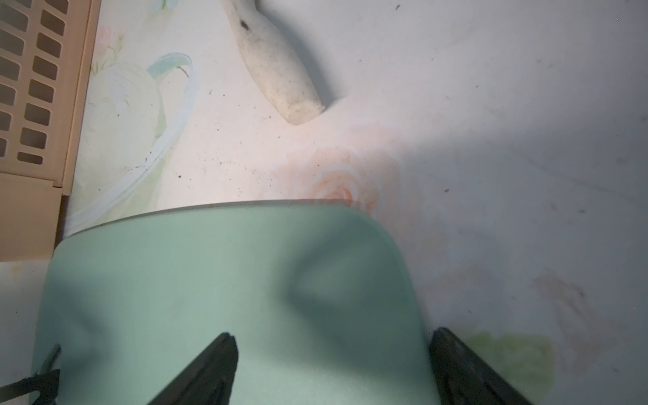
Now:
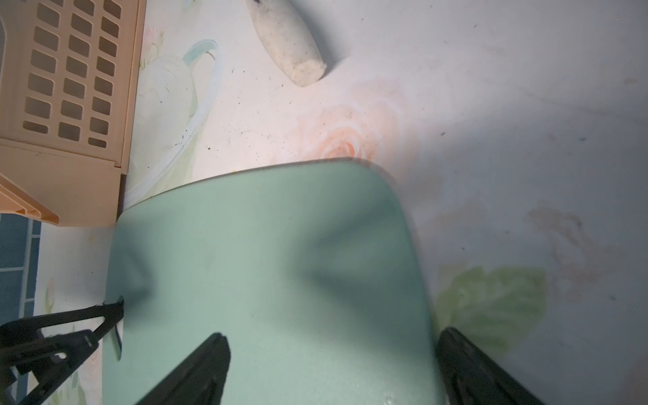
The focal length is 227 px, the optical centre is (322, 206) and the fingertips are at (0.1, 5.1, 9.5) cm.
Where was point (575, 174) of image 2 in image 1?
[577, 245]
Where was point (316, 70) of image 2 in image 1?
[313, 111]
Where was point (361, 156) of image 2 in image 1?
[360, 204]
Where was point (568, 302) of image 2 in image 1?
[575, 372]
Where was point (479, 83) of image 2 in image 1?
[481, 143]
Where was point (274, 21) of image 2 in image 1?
[266, 53]
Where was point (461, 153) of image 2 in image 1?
[465, 212]
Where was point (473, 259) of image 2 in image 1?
[480, 323]
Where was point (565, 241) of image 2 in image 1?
[569, 311]
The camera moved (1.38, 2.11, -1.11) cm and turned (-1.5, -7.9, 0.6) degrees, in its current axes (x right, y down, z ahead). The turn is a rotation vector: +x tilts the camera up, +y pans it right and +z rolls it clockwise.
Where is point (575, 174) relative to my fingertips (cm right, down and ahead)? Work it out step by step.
In image 1: (577, 245)
Lens distortion: small
Corrected for the turn = (577, 245) rotated by (1.5, 7.9, -0.6) degrees = (660, 243)
Parallax in x = 660 - 575 = 85 px
Pixels from centre = 660 - 322 = 338 px
Depth = (focal length × move right - pixels from centre × move ahead) / parallax = (227 × 1.38 - 338 × (-1.11)) / 85 = (313.26 - (-375.18)) / 85 = 688.44 / 85 = 8.1 cm
Right of the camera = (x - centre x) × depth / focal length = (575 - 322) × 8.1 / 227 = 9.0 cm
Down from the camera = (y - centre y) × depth / focal length = (174 - 206) × 8.1 / 227 = -1.1 cm
From the fingertips = (right, down, depth) - fingertips = (9.0, -1.1, 8.1) - (0.1, 5.1, 9.5) = (8.9, -6.2, -1.4) cm
Between the fingers? no
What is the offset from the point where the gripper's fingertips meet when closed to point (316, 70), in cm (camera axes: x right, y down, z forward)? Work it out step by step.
In image 1: (313, 111)
Lens distortion: small, but non-square pixels can throw off triangulation
Estimated depth ≈ 12.5 cm
Right of the camera ≈ -0.3 cm
Down from the camera ≈ -7.0 cm
From the fingertips = (right, down, depth) - fingertips = (-0.3, -7.0, 12.5) - (0.1, 5.1, 9.5) = (-0.4, -12.1, 3.0) cm
Between the fingers? no
